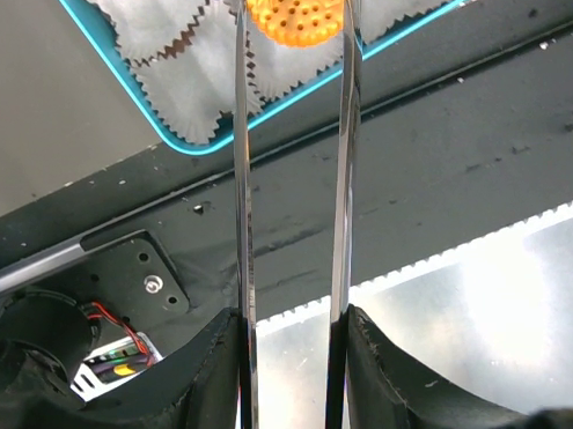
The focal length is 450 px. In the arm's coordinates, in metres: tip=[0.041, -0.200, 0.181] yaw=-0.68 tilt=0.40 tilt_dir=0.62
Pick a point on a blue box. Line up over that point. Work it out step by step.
Blue box: pixel (191, 150)
Going straight down, the gripper lands at: (266, 166)
Offset right in the image ≈ -0.041 m
Offset up in the image ≈ 0.026 m
Image right, in the arm's axes = (cos(yaw), sin(yaw)) = (cos(-0.68), sin(-0.68)) = (0.778, -0.629)
Image up, in the arm's axes = (-sin(yaw), cos(yaw)) = (0.629, 0.778)
Move = offset right × image right + offset up × image up = -0.041 × (0.778, -0.629) + 0.026 × (0.629, 0.778) = (-0.016, 0.046) m
New position = tip + move = (0.041, -0.200) + (-0.016, 0.046) = (0.025, -0.154) m
Distance to move = √((-0.016)² + 0.046²) = 0.049 m
Lined up before the move (within 0.02 m)? 0.049 ≥ 0.02, so no
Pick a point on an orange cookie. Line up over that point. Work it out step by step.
Orange cookie: pixel (295, 4)
Going straight down, the gripper lands at: (266, 166)
Offset right in the image ≈ 0.009 m
Offset up in the image ≈ 0.092 m
Image right, in the arm's axes = (cos(yaw), sin(yaw)) = (cos(-0.68), sin(-0.68)) = (0.778, -0.629)
Image up, in the arm's axes = (-sin(yaw), cos(yaw)) = (0.629, 0.778)
Move = offset right × image right + offset up × image up = 0.009 × (0.778, -0.629) + 0.092 × (0.629, 0.778) = (0.065, 0.066) m
New position = tip + move = (0.041, -0.200) + (0.065, 0.066) = (0.106, -0.134) m
Distance to move = √(0.065² + 0.066²) = 0.093 m
Lined up before the move (within 0.02 m)? 0.093 ≥ 0.02, so no
